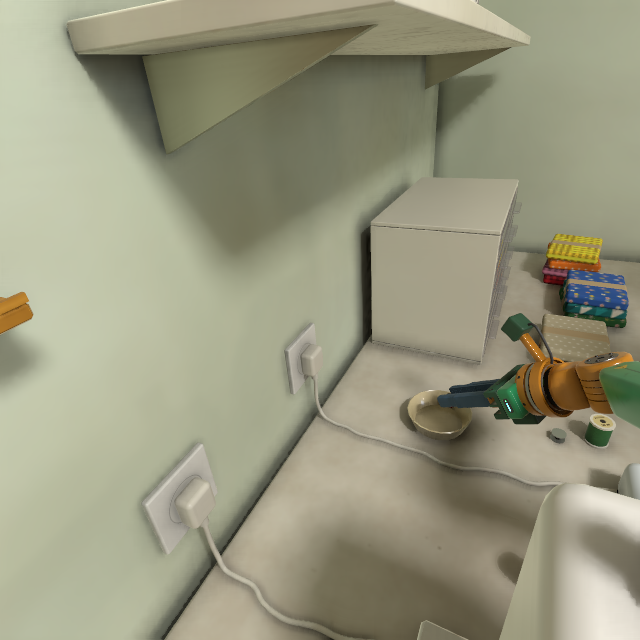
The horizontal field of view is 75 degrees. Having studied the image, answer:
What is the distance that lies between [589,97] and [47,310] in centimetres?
123.9

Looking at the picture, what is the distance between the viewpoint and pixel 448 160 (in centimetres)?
122.1

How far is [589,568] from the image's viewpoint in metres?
0.185

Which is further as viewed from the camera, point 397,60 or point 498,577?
point 397,60

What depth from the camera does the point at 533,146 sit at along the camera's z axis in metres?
1.111

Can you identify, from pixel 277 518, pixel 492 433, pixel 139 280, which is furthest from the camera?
pixel 492 433

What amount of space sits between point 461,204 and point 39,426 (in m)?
0.747

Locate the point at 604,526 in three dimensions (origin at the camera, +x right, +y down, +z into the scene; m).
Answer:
(0.138, 0.100, 0.200)

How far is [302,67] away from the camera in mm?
267

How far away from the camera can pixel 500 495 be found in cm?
55.0

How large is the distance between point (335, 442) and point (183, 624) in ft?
0.984

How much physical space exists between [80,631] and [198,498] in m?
0.136

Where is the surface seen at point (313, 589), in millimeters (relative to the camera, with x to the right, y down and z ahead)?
(-7, 305, 467)

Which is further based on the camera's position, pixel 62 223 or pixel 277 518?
pixel 277 518

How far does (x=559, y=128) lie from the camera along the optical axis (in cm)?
106.7

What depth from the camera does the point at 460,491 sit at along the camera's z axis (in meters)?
0.560

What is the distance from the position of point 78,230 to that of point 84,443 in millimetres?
167

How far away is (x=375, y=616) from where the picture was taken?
439 millimetres

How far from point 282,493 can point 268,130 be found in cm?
47.3

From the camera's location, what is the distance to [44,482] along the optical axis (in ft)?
0.999

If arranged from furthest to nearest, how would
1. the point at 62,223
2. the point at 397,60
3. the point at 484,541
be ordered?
the point at 397,60 > the point at 484,541 > the point at 62,223

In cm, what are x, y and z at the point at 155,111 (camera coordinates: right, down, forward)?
(-13.4, -17.0, 33.7)

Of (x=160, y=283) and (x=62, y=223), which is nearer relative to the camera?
(x=62, y=223)
